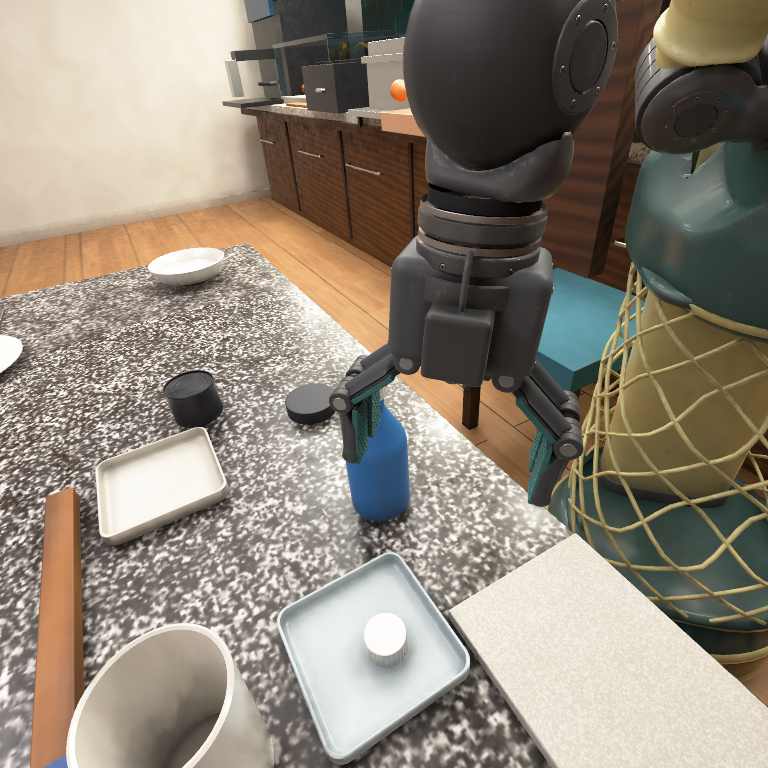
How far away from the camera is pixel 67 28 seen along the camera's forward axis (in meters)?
3.843

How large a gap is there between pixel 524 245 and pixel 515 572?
33.9 cm

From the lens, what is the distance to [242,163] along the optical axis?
195.99 inches

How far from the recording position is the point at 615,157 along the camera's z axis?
873 mm

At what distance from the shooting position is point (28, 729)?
14.62 inches

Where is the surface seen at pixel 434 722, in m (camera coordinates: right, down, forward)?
(0.039, 0.262, 0.357)

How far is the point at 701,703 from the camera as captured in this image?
13.60 inches

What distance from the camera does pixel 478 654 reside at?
38.5 cm

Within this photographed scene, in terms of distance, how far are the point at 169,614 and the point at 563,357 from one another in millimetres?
1050

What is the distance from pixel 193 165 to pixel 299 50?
1692 mm

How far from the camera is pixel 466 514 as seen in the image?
516mm

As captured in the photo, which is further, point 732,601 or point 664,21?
point 732,601

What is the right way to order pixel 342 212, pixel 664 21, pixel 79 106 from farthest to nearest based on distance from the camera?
pixel 79 106 > pixel 342 212 > pixel 664 21

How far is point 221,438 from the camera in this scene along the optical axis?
651 millimetres

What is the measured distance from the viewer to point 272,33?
3.798 m

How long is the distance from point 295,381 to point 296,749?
0.501m

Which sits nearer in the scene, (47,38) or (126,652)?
(126,652)

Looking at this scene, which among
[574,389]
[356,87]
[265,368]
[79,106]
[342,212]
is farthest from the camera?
[79,106]

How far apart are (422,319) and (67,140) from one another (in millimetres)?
5346

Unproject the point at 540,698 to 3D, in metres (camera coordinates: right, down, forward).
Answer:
(0.121, 0.243, 0.355)

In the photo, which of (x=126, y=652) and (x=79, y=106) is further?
(x=79, y=106)

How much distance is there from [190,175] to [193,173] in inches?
1.48

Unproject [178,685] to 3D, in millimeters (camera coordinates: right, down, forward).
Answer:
(-147, 216, 330)
